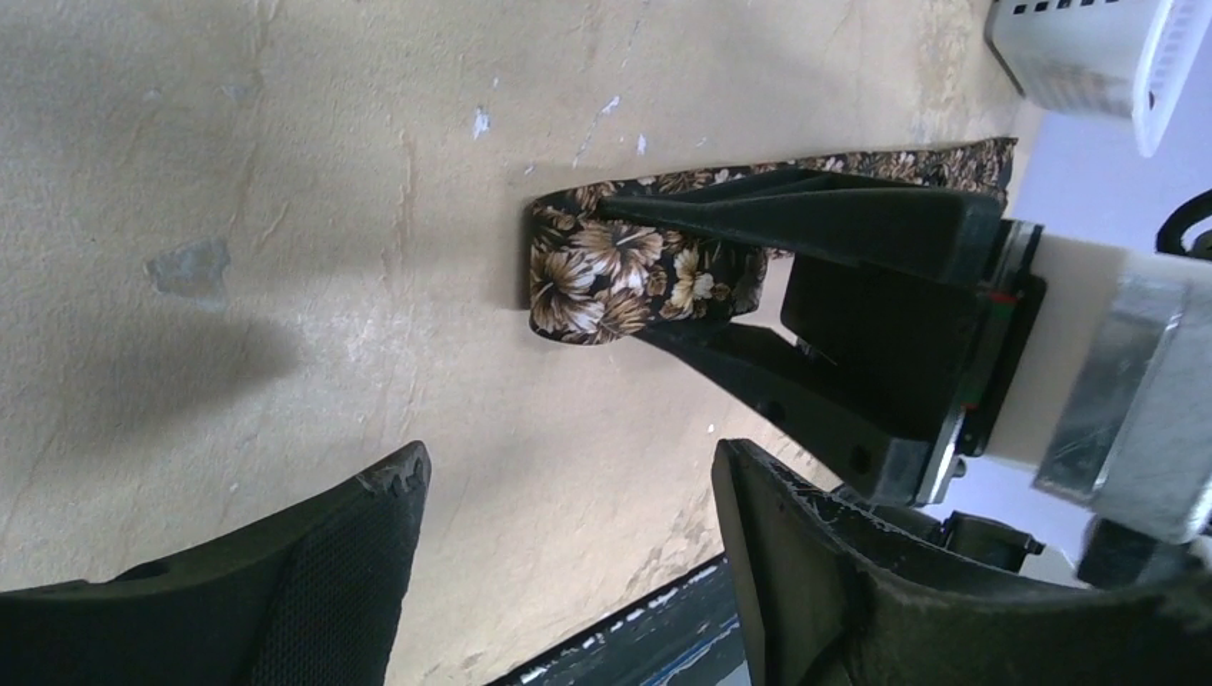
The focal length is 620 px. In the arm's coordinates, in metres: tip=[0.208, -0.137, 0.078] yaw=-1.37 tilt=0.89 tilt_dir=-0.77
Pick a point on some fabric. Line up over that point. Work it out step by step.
Fabric: at (625, 277)
Going straight down, the gripper lands at: (433, 370)
Error right in the picture ≈ 0.050 m
Error up in the picture ≈ 0.028 m
Picture right, in the arm's axes = (cos(yaw), sin(yaw)) = (cos(-1.37), sin(-1.37)) = (0.199, -0.980)
Picture up, in the arm's axes = (-sin(yaw), cos(yaw)) = (0.980, 0.199)
Move = error right × picture right + error up × picture up = 0.050 × (0.199, -0.980) + 0.028 × (0.980, 0.199) = (0.037, -0.043) m
Target = tip + move = (0.208, -0.137) + (0.037, -0.043) = (0.245, -0.180) m
Distance to move = √(0.037² + (-0.043)²) = 0.057 m
Lined up before the move (within 0.02 m)? 0.057 ≥ 0.02, so no
